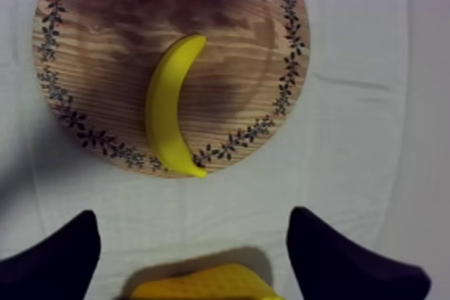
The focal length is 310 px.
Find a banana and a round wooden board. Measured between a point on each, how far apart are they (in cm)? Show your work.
Banana: pixel (164, 135), depth: about 28.9 cm
Round wooden board: pixel (103, 38), depth: about 28.2 cm
Difference across the image: about 11.6 cm
Depth difference = 28.9 - 28.2 = 0.7 cm
Distance = sqrt(difference across the image^2 + depth difference^2) = sqrt(11.6^2 + 0.7^2) = 11.6 cm
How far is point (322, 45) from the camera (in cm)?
34.8
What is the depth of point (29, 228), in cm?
31.3
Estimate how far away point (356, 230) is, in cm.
45.6
